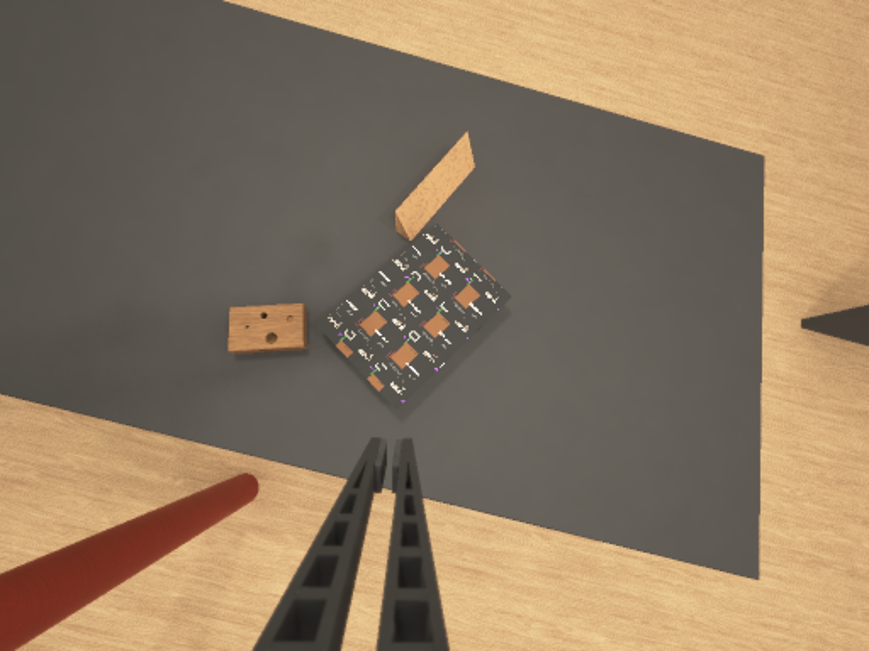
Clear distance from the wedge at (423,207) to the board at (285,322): 150 millimetres
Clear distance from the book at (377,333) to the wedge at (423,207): 14 millimetres
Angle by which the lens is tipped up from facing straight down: 14°
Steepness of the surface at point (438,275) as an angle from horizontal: 0°
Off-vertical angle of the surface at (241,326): 89°
